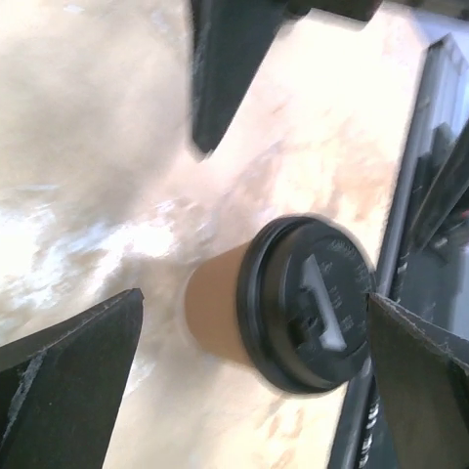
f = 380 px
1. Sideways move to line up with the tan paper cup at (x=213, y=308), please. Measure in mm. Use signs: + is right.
-22
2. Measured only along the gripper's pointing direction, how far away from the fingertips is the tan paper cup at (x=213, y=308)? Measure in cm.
2.3
